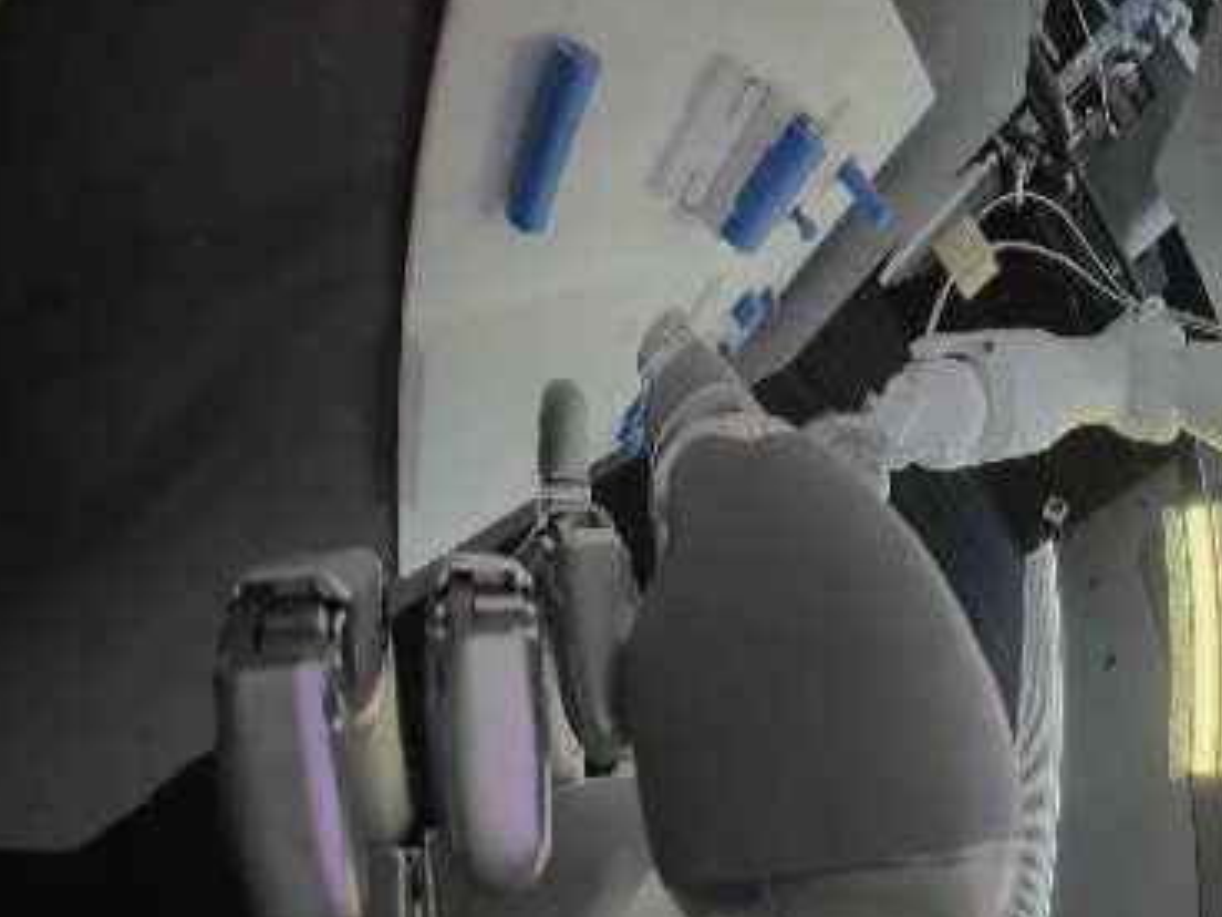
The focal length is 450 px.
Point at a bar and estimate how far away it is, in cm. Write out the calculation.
Location: (556, 127)
Edge pixels: (518, 228), (577, 44)
Span in the image = √((577 − 518)² + (228 − 44)²) = 193 px
Physical span ≈ 4.9 cm
Distance from the camera = focal length × physical span / span in the image = 450 × 4.9 / 193 = 11.4 cm
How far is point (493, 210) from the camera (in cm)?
13.4
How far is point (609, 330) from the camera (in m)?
0.256
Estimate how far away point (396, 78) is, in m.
0.081
